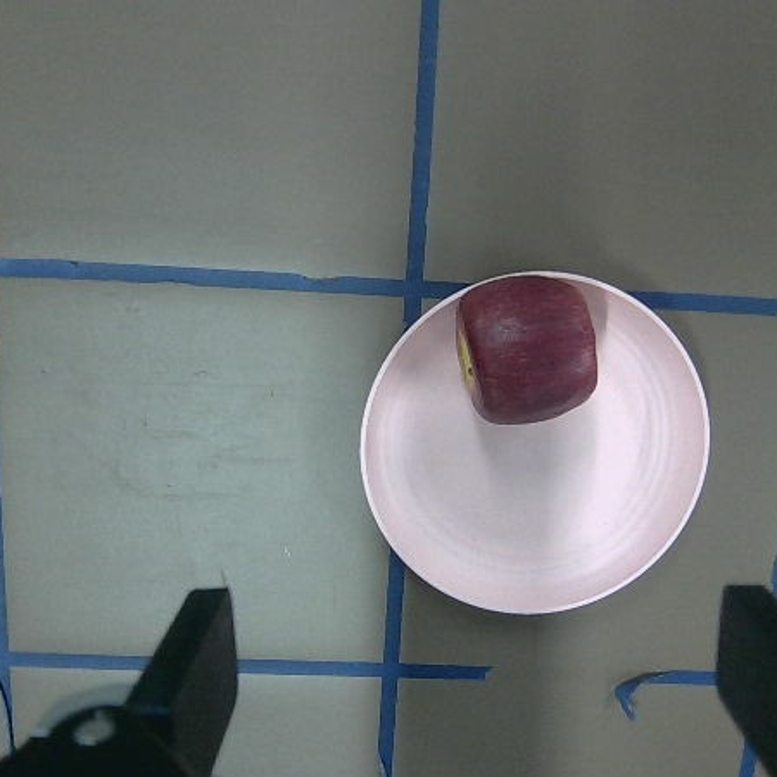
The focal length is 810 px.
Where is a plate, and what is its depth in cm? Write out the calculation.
Location: (537, 517)
Edge pixels: (365, 487), (705, 400)
Span in the image = √((705 − 365)² + (487 − 400)²) = 351 px
True span ≈ 19.8 cm
Depth = focal length × true span ÷ span in the image = 810 × 19.8 ÷ 351 = 45.7 cm
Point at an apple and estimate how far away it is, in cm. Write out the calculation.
Location: (527, 354)
Edge pixels: (518, 277), (535, 419)
Span in the image = √((535 − 518)² + (419 − 277)²) = 143 px
True span ≈ 7.2 cm
Depth = focal length × true span ÷ span in the image = 810 × 7.2 ÷ 143 = 40.8 cm
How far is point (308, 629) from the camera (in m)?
0.501
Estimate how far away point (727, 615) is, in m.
0.141
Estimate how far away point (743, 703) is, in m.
0.134
